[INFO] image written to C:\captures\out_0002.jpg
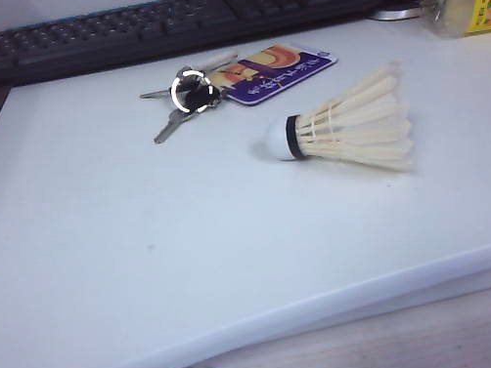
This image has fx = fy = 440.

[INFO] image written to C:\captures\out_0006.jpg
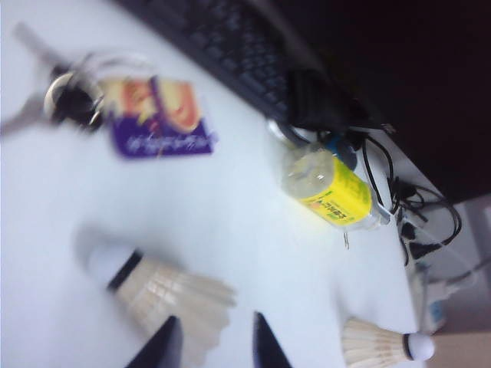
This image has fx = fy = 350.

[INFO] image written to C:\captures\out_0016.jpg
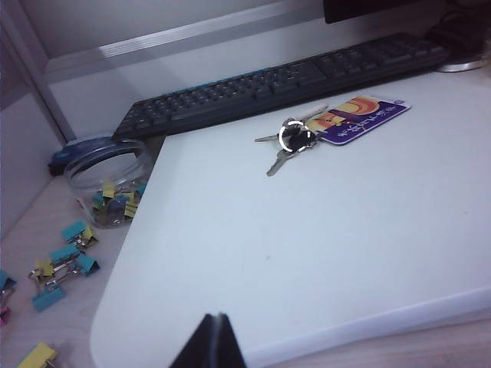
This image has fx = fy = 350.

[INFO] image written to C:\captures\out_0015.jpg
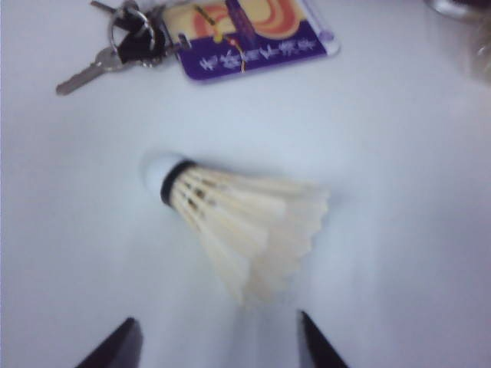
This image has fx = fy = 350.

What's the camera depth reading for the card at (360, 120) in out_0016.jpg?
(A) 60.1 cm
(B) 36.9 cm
B

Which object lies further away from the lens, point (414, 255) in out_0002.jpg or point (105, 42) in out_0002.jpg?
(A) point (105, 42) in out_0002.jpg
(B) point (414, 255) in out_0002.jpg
A

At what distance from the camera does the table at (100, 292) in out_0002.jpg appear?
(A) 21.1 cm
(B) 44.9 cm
A

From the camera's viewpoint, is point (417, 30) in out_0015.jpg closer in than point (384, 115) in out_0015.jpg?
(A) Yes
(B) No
B

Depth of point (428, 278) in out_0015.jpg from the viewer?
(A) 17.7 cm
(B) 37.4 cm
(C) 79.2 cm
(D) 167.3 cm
A

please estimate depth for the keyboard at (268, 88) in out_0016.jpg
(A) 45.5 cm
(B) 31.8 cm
A

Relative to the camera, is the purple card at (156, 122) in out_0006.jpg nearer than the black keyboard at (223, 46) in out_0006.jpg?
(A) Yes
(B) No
A

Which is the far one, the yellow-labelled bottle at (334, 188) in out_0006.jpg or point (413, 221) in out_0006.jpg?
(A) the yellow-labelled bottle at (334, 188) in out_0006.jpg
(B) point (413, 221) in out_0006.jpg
B

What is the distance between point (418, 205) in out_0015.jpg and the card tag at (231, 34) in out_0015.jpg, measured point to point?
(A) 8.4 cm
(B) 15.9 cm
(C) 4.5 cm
B

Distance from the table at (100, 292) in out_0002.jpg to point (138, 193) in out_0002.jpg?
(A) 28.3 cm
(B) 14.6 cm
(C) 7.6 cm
C

